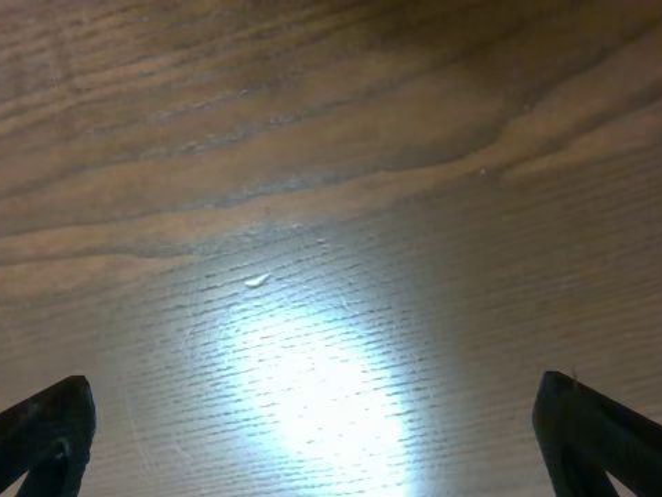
**Question:** Range to the spot at pixel x=94, y=290?
a) 40.4 in b) 8.4 in c) 18.4 in
**Answer:** b

**Question:** What's the distance to the spot at pixel x=413, y=304 from the camera position?
a) 12.4 in b) 8.5 in
**Answer:** b

**Question:** Distance of the spot at pixel x=579, y=71 from camera < 6 in?
a) No b) Yes
**Answer:** a

